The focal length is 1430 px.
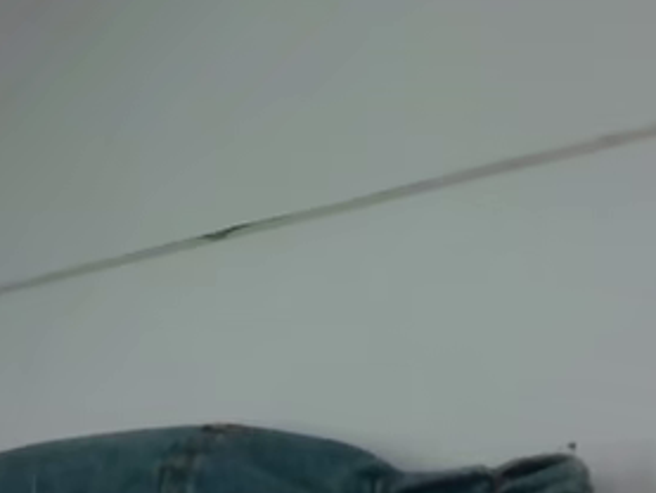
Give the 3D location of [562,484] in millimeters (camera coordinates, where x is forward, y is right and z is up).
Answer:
(279, 45, -46)

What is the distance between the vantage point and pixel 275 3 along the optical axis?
0.523 m

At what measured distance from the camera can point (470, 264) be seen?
0.365 metres

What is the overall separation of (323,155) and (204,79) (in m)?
0.089

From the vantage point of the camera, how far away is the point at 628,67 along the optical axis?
1.299 ft

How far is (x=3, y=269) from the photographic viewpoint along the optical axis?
1.558 ft

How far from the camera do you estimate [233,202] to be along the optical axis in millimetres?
438

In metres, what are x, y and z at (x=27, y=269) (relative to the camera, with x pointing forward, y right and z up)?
(0.467, -0.099, -0.007)

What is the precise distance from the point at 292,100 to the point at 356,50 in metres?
0.027

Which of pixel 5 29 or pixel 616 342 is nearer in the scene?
pixel 616 342

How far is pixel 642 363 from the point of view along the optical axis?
0.315 metres

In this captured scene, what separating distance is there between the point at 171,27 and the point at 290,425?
0.789ft

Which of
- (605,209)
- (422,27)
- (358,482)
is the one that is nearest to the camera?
(358,482)

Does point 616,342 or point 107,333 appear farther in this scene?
point 107,333

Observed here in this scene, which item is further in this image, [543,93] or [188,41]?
[188,41]

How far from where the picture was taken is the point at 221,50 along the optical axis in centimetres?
51.6

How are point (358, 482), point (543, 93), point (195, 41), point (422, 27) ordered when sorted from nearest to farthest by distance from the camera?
point (358, 482), point (543, 93), point (422, 27), point (195, 41)

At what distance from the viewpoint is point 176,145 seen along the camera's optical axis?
18.94 inches

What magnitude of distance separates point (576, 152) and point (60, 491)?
158mm

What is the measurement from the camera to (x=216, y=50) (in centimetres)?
51.8

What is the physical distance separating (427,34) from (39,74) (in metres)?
0.190

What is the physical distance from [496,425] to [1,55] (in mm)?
360

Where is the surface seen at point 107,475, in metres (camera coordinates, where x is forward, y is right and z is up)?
(0.344, -0.053, -0.055)
